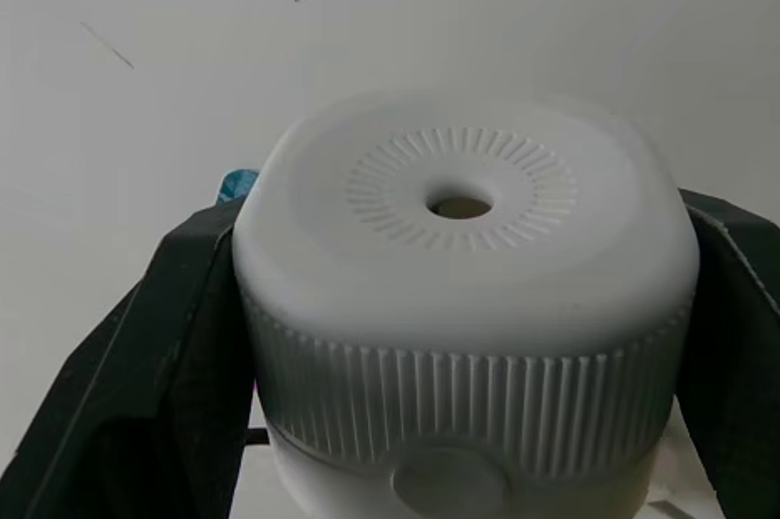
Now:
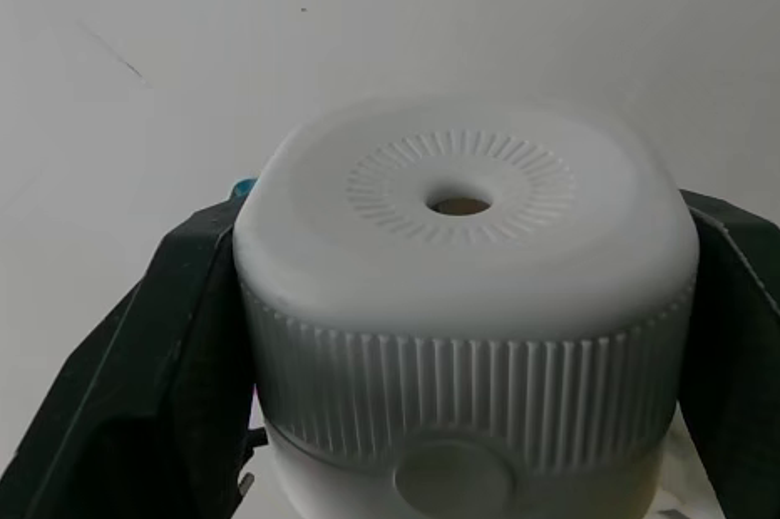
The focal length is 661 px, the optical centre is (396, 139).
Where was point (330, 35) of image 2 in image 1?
[317, 28]
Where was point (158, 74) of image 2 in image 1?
[145, 68]
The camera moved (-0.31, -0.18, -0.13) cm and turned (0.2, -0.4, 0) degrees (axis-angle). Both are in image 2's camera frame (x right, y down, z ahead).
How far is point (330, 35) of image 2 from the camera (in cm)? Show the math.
In image 1: (317, 28)
Lens distortion: small
Without the rotation = (317, 28) rotated by (-0.2, 0.4, 0) degrees = (322, 30)
Disparity in x = 322 - 330 = -8 px, too small to triangulate
Depth by eye ≈ 24.9 cm
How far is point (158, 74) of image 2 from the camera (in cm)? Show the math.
In image 1: (145, 68)
Lens distortion: small
Without the rotation = (145, 68) rotated by (-0.2, 0.4, 0) degrees = (150, 71)
Disparity in x = 150 - 158 = -8 px, too small to triangulate
Depth by eye ≈ 29.0 cm
